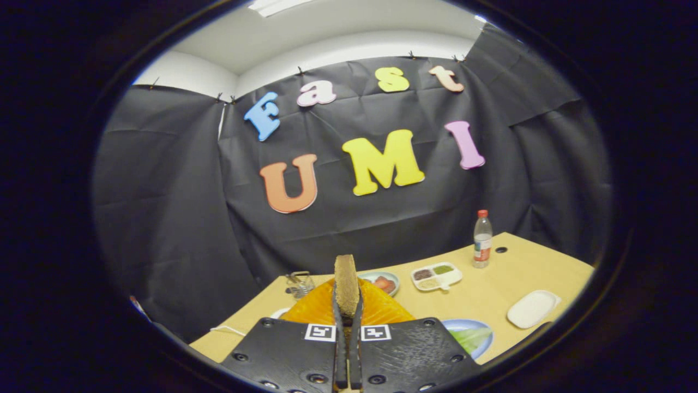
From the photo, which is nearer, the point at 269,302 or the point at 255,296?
the point at 269,302

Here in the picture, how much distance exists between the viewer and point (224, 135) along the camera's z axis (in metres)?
0.77

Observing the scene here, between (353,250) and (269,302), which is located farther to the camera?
(353,250)

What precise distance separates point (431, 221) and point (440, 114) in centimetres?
67.9

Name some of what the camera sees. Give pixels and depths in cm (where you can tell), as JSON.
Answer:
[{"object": "divided white tray", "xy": [436, 275], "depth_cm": 49.5}, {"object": "small wire rack", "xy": [299, 284]}, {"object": "water bottle", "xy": [482, 240]}, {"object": "empty white dish", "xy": [533, 308]}, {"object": "table", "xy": [480, 297], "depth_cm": 30.1}]

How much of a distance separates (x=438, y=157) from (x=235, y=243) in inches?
47.10

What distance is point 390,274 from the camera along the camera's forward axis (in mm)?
578

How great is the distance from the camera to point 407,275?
58.0 centimetres

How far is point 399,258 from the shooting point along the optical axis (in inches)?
32.06

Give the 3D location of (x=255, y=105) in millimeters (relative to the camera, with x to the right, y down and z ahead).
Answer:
(-625, -681, 822)

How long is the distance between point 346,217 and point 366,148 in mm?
401

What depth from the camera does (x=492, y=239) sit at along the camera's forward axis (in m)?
0.61

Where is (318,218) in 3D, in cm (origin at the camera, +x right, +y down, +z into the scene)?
(-17.6, 10.8, 84.6)

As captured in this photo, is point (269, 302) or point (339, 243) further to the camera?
point (339, 243)

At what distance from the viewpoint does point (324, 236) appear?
84.0cm

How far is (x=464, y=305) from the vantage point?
0.989 ft

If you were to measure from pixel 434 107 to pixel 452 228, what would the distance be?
2.535 ft

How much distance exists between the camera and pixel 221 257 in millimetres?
642
